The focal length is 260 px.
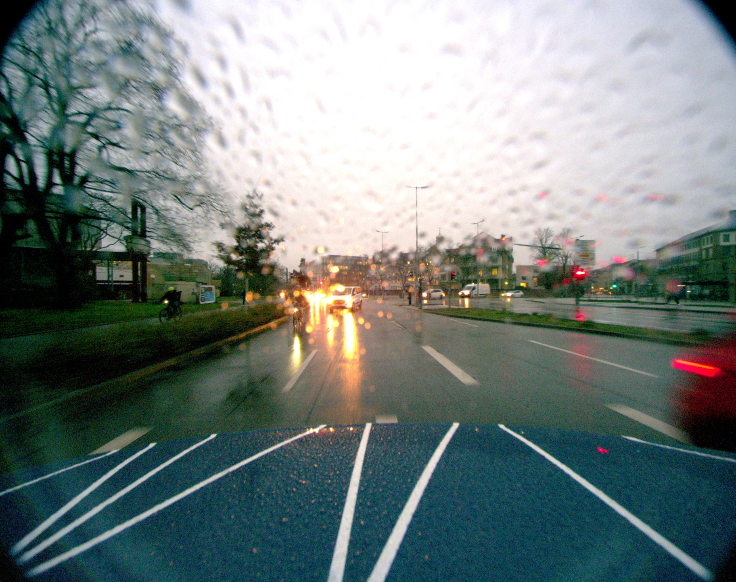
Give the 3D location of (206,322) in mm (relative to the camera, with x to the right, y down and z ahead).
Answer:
(-5317, 941, 8443)

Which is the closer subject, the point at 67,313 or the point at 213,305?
the point at 67,313

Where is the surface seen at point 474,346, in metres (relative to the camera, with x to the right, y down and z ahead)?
(3.04, 1.50, 7.45)

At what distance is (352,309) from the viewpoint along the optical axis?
67.2 feet

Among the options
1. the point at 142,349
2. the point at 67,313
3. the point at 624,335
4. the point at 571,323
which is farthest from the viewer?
the point at 67,313

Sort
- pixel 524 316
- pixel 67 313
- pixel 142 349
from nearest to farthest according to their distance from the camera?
pixel 142 349 → pixel 524 316 → pixel 67 313

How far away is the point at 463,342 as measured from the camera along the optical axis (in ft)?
26.2

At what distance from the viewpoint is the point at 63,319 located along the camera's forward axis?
12.2 m

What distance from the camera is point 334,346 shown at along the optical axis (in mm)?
7971

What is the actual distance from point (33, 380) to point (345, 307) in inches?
625

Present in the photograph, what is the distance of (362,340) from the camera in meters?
8.72

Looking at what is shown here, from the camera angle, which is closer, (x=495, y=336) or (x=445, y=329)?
(x=495, y=336)

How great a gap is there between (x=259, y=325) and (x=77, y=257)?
13551mm

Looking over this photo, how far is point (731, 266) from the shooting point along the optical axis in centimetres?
2521

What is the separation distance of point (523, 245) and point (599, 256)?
718 cm

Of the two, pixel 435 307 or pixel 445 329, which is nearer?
pixel 445 329

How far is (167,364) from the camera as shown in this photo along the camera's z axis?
19.5 feet

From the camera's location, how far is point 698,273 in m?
76.8

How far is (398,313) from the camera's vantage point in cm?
1820

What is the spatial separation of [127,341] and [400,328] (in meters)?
8.50

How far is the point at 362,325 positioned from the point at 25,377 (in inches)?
389

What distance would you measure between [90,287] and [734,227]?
14310 centimetres

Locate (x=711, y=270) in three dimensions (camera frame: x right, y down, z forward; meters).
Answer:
(103.15, -7.16, 78.04)
